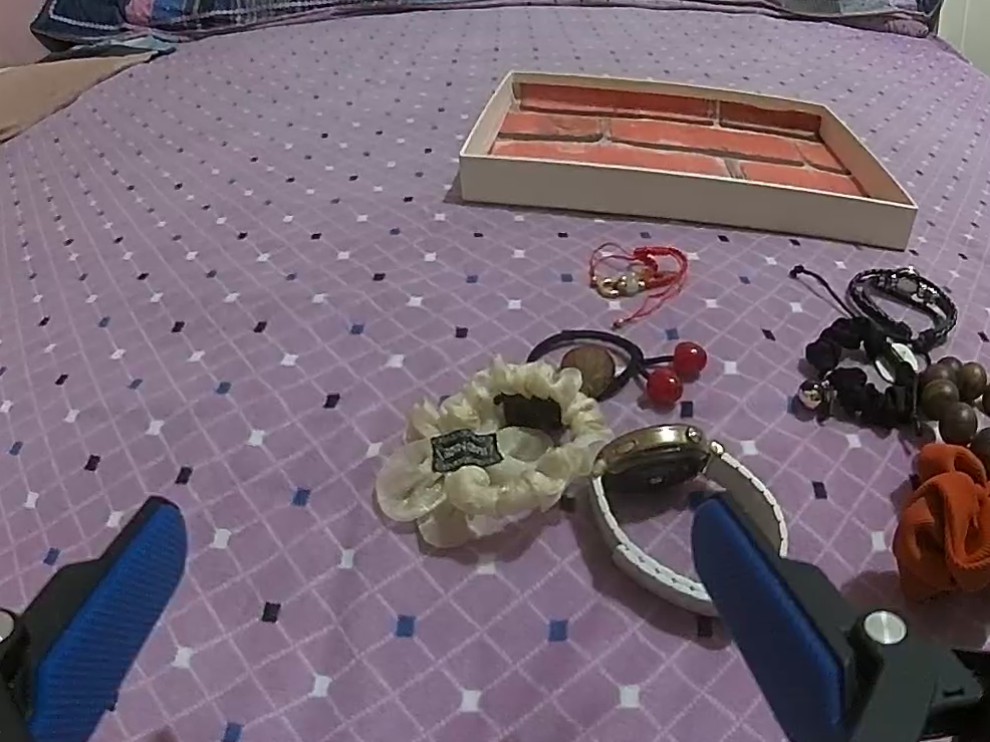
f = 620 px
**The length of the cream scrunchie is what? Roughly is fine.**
9 cm

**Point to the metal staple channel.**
The camera can't see the metal staple channel from here.

